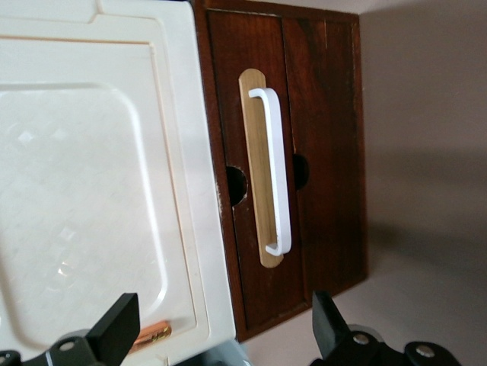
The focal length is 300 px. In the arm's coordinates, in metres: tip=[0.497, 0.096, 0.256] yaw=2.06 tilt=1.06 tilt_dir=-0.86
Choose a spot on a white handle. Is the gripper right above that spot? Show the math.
White handle: pixel (279, 248)
Spot straight below the gripper: (461, 191)
Error right in the picture ≈ -0.087 m
Error up in the picture ≈ -0.059 m
Picture right, in the arm's axes = (cos(yaw), sin(yaw)) = (cos(2.06), sin(2.06)) = (-0.470, 0.883)
Picture up, in the arm's axes = (-sin(yaw), cos(yaw)) = (-0.883, -0.470)
Move = error right × picture right + error up × picture up = -0.087 × (-0.470, 0.883) + (-0.059) × (-0.883, -0.470) = (0.093, -0.049) m
Target = tip + move = (0.497, 0.096) + (0.093, -0.049) = (0.590, 0.047) m
Distance to move = √(0.093² + (-0.049)²) = 0.105 m
Lined up (within 0.02 m)? 0.105 ≥ 0.02, so no
